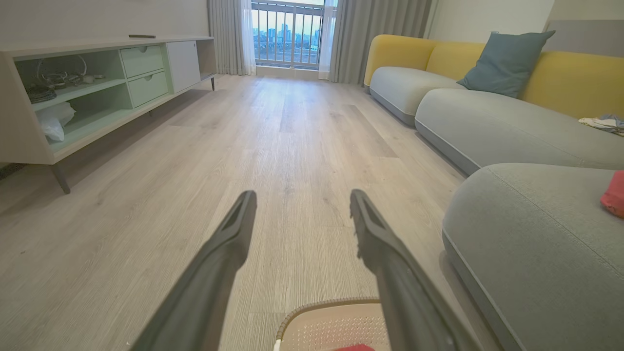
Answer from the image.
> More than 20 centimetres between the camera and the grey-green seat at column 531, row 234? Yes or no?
yes
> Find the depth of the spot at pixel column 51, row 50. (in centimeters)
68
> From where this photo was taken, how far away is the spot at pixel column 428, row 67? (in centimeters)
272
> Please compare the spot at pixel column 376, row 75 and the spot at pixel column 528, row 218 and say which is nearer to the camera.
spot at pixel column 528, row 218
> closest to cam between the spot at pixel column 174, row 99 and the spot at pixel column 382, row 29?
spot at pixel column 174, row 99
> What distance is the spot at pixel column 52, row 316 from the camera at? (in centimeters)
49
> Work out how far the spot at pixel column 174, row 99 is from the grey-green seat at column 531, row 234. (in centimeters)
241
